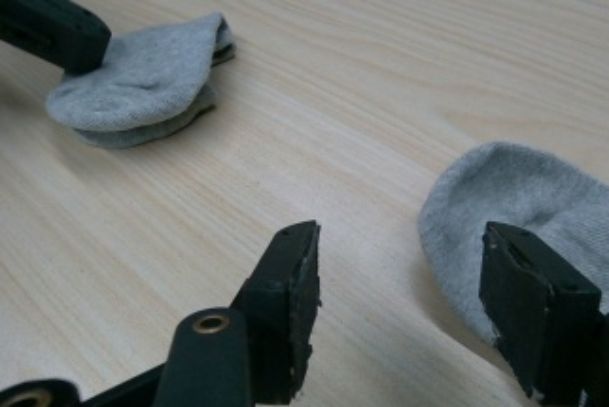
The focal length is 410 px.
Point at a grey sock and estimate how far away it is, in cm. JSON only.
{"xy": [135, 99], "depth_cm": 16.8}
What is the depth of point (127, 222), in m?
0.160
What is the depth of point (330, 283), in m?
0.142
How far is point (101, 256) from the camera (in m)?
0.152
